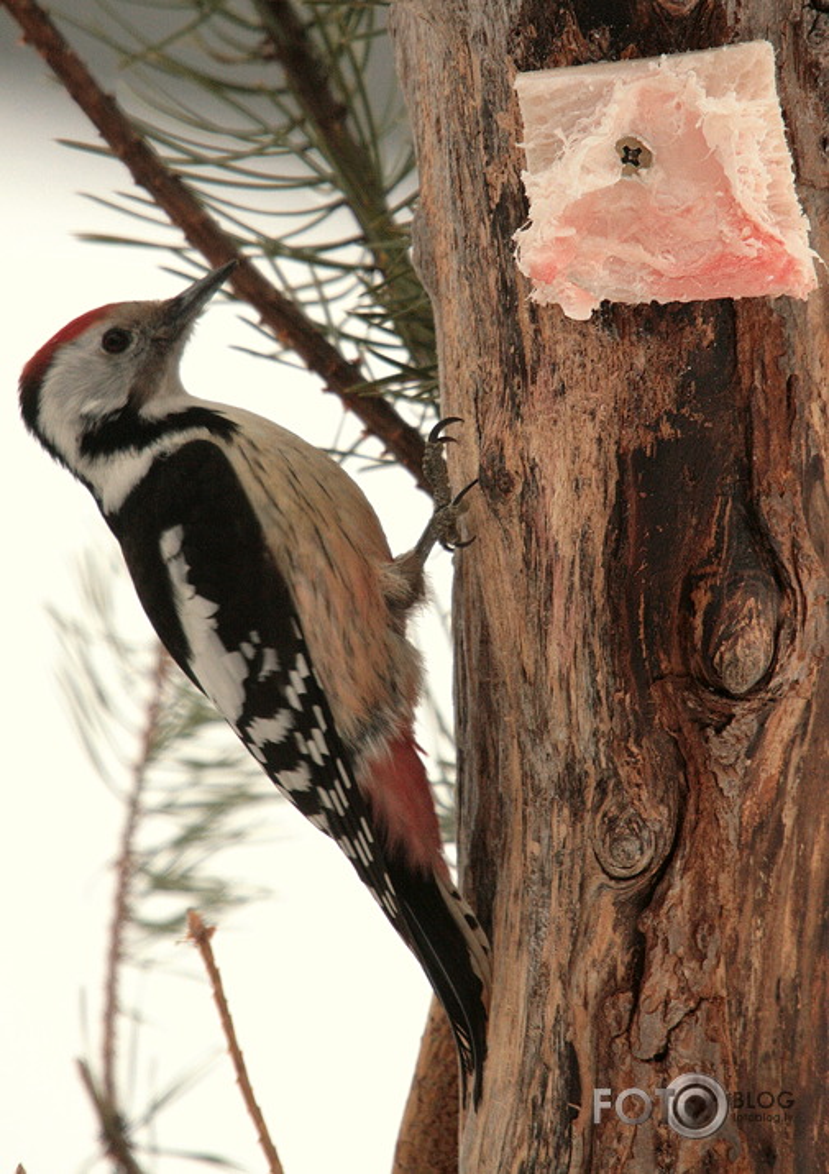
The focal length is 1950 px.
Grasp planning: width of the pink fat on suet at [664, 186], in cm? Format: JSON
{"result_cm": 4.9}
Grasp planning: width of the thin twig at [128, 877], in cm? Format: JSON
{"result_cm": 0.4}
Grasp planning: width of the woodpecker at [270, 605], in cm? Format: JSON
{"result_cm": 7.4}
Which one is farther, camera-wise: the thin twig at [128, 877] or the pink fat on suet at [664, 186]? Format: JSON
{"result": "thin twig"}
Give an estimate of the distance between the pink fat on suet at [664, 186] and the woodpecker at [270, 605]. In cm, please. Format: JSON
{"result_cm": 14.6}
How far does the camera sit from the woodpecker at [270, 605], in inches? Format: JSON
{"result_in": 17.8}
